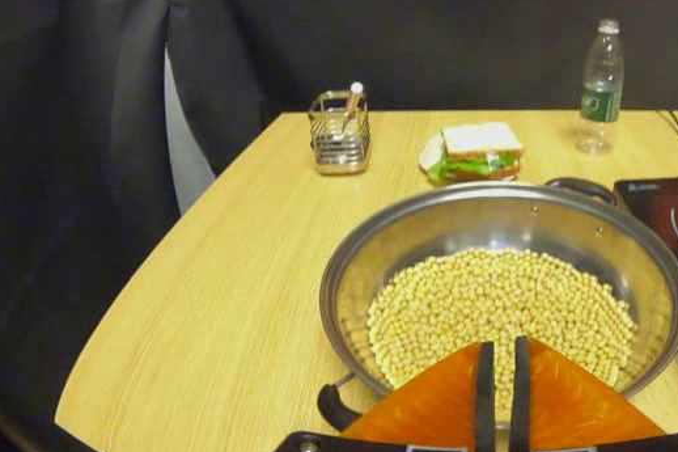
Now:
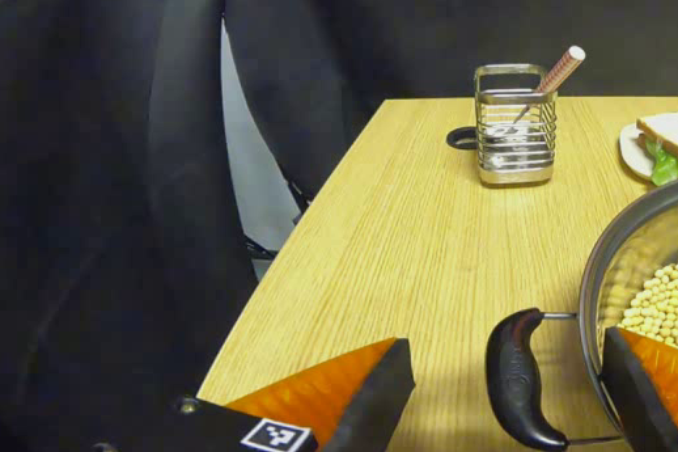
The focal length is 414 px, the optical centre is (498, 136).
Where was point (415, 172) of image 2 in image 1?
[278, 171]
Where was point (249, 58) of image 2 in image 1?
[185, 80]
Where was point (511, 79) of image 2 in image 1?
[337, 102]
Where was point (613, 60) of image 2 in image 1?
[458, 81]
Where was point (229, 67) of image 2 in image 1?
[171, 87]
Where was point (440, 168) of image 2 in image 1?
[299, 167]
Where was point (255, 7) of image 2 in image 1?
[191, 39]
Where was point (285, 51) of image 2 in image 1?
[213, 74]
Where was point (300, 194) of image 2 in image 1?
hidden
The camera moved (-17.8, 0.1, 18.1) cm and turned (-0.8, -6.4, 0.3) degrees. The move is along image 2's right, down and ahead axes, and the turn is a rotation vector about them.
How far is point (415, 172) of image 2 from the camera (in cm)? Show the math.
Match in image 1: (278, 171)
Lens distortion: too large to triangulate
Depth by eye ≈ 40.2 cm
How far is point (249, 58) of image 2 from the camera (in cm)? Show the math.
Match in image 1: (185, 80)
Lens distortion: too large to triangulate
Depth by eye ≈ 58.5 cm
